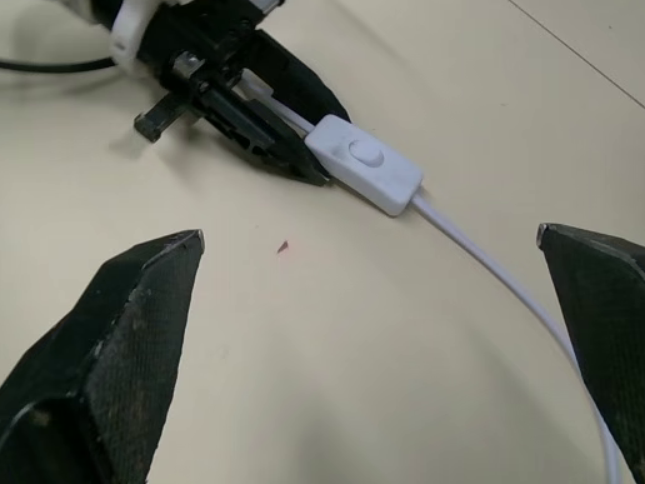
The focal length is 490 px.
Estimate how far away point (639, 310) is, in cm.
7.0
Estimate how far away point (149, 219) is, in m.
0.232
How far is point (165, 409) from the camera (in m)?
0.081
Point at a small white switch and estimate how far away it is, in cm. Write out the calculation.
Location: (366, 151)
Edges: (351, 144), (382, 159)
Apparent size = sqrt((382 - 351)^2 + (159 - 144)^2) = 34 px
Physical size: about 1.7 cm
Depth = focal length * physical size / apparent size = 490 * 1.7 / 34 = 24.5 cm
